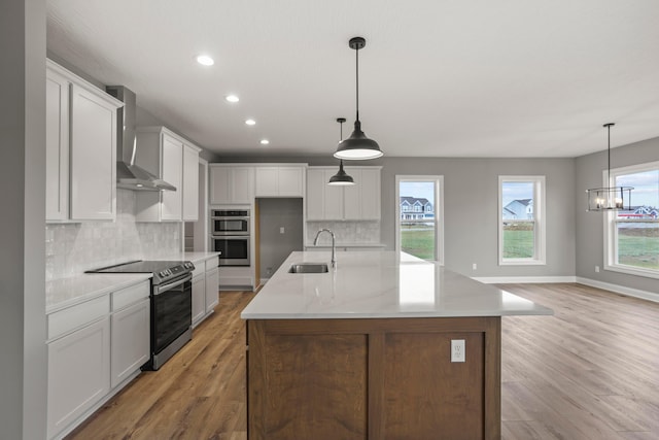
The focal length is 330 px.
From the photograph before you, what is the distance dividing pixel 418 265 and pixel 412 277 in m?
0.64

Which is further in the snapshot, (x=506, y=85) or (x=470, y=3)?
(x=506, y=85)

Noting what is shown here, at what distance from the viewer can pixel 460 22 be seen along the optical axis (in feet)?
7.03

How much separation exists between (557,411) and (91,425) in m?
3.13

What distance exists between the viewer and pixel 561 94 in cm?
340

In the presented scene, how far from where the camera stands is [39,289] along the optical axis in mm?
1665

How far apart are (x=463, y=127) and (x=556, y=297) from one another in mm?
3375

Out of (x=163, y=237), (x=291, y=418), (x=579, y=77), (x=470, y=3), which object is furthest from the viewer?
(x=163, y=237)

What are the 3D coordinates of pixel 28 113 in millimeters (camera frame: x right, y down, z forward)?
(-1475, -520, 1613)

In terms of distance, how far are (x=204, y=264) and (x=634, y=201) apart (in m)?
6.94

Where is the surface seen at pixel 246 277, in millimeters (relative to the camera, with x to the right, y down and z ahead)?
(-1510, 1051, 6000)

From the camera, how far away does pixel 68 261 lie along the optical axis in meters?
2.66

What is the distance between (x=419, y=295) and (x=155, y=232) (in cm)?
342

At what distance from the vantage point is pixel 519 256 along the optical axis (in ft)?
22.6

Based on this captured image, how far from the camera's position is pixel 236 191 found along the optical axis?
605 centimetres

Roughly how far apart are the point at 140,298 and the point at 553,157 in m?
7.57

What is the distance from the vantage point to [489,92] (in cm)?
334

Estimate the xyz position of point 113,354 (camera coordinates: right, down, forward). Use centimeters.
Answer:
(-157, 98, 239)

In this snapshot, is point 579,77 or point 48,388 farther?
point 579,77

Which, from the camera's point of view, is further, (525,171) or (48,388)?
(525,171)

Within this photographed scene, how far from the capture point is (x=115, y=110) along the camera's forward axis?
2.90 metres

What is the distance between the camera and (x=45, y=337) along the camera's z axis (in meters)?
1.76

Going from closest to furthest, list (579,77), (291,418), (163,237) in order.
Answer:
1. (291,418)
2. (579,77)
3. (163,237)
